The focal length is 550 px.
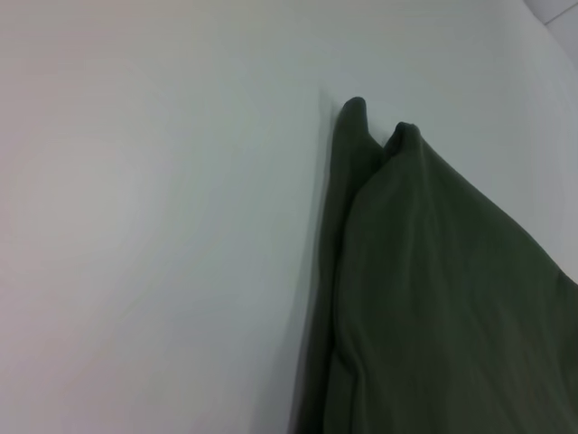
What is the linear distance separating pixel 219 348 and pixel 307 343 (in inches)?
1.84

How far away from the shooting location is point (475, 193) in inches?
16.32

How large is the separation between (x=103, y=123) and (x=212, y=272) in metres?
0.069

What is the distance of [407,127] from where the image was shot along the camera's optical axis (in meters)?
0.338

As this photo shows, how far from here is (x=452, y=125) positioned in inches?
17.78

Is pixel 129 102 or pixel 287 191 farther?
pixel 287 191

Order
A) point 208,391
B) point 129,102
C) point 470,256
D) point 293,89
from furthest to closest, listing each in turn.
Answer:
point 470,256
point 293,89
point 129,102
point 208,391

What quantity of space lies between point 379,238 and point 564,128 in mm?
548

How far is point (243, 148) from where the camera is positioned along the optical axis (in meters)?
0.256

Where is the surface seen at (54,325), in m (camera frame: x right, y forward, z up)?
(-0.067, 0.163, -0.031)

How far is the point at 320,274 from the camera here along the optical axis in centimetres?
25.7

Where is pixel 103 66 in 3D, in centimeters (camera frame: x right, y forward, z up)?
(-7.1, 21.9, 6.1)

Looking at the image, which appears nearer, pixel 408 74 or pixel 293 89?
pixel 293 89

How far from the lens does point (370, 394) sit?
0.236 m

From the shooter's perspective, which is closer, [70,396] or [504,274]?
[70,396]

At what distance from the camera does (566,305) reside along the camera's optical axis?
0.449 meters

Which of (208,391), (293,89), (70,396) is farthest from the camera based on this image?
(293,89)

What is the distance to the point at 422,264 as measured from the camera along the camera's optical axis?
1.012 feet

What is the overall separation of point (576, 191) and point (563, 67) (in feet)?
1.197

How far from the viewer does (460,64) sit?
0.529 meters

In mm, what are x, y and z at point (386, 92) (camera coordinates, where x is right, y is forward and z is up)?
(74, 390, 91)

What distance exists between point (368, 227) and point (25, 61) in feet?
0.557

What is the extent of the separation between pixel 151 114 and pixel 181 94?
0.023 metres
